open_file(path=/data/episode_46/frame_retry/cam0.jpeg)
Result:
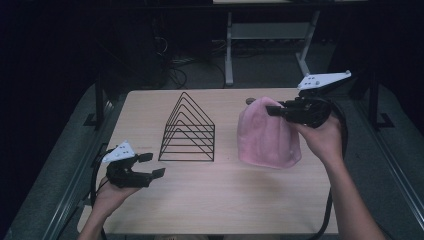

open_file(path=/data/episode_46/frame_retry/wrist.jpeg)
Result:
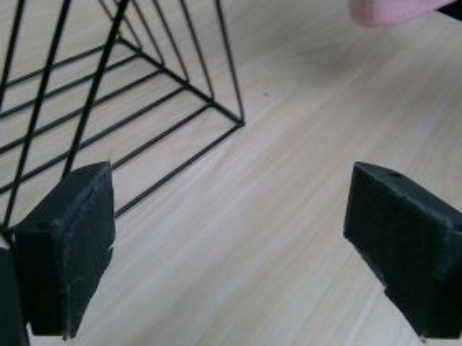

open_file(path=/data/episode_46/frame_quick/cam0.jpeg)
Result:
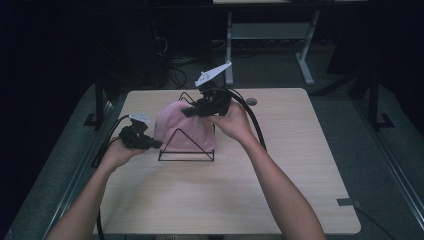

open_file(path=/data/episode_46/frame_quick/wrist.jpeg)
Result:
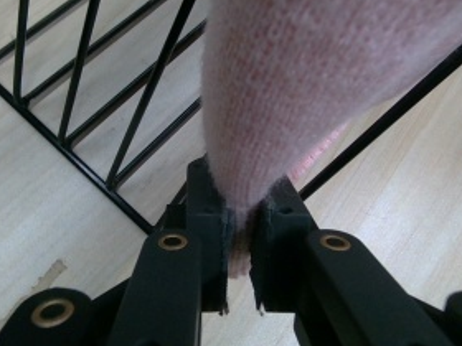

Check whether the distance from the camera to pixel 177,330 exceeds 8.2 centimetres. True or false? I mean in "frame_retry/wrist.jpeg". True
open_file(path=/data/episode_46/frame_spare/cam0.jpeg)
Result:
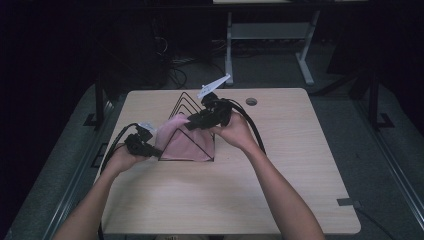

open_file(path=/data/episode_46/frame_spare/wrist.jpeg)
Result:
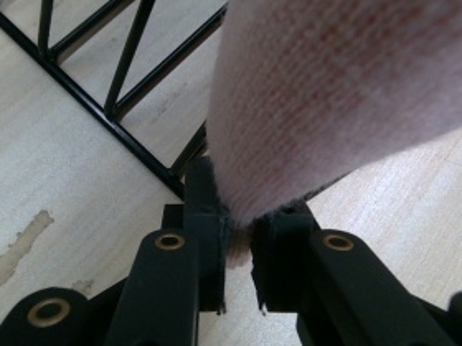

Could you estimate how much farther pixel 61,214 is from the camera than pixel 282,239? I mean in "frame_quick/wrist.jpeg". Roughly 8.7 centimetres
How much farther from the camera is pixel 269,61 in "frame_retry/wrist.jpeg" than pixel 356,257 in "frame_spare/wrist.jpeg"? 30.5 centimetres
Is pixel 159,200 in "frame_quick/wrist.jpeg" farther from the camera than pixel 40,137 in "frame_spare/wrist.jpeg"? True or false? True
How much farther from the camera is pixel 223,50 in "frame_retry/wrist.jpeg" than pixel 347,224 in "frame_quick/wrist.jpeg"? 17.8 centimetres
